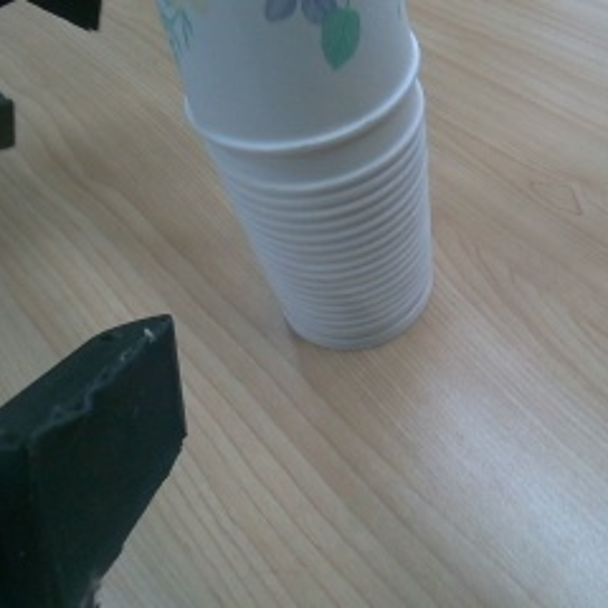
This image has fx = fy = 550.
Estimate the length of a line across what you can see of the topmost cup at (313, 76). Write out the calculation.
Real span ≈ 6.3 cm
Edges: (183, 76), (414, 76)
Span in the image = 414 - 183 = 231 px
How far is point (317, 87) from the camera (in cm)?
13.8
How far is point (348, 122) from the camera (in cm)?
14.9
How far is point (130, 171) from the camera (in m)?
0.321
